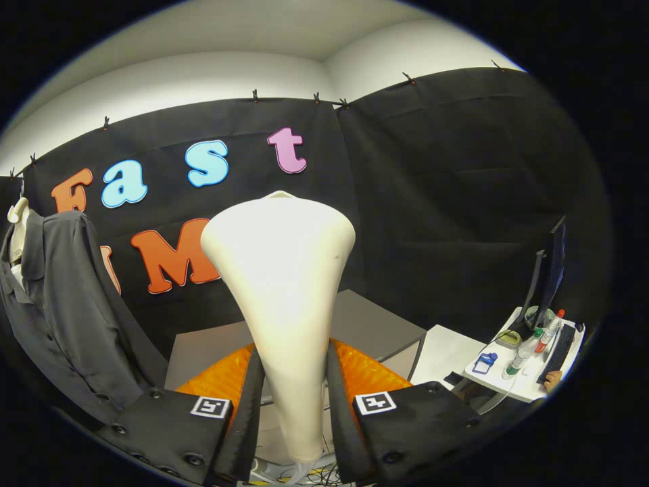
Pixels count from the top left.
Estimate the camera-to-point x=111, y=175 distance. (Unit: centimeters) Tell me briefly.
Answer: Roughly 62.0 cm.
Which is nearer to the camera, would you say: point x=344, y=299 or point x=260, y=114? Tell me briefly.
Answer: Point x=344, y=299 sits closer.
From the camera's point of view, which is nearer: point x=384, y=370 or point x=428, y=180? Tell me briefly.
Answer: Point x=384, y=370.
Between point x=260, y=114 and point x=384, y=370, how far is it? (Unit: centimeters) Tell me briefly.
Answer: They're about 136.5 cm apart.
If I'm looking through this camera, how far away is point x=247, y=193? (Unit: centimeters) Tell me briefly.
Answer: That's 103.2 cm.
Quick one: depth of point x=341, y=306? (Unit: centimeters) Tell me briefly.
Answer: Roughly 60.9 cm from the viewpoint.
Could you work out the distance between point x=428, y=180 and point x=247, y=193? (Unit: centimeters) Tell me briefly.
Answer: Roughly 95.2 cm in a straight line.
